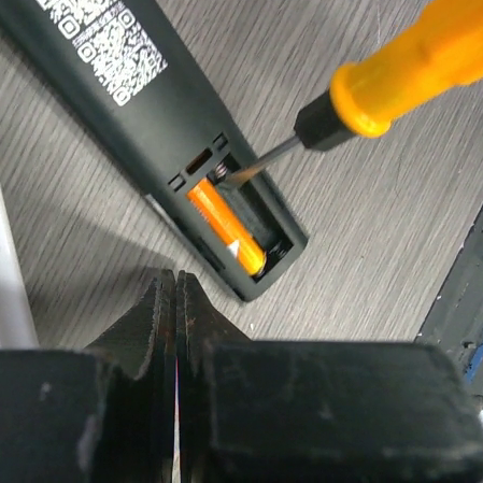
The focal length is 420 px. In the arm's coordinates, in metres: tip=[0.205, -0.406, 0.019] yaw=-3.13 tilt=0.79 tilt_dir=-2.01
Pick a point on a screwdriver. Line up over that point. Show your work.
Screwdriver: pixel (468, 33)
Spot straight below the gripper: (168, 274)
Error right in the picture ≈ 0.019 m
Error up in the picture ≈ 0.065 m
Picture right, in the arm's axes = (cos(yaw), sin(yaw)) = (cos(-3.13), sin(-3.13)) = (-1.000, -0.012)
Picture up, in the arm's axes = (-sin(yaw), cos(yaw)) = (0.012, -1.000)
Move = error right × picture right + error up × picture up = 0.019 × (-1.000, -0.012) + 0.065 × (0.012, -1.000) = (-0.018, -0.065) m
Target = tip + move = (0.205, -0.406) + (-0.018, -0.065) = (0.187, -0.471) m
Length of the move = √((-0.018)² + (-0.065)²) = 0.067 m
Lined up before the move (within 0.02 m)? 0.067 ≥ 0.02, so no
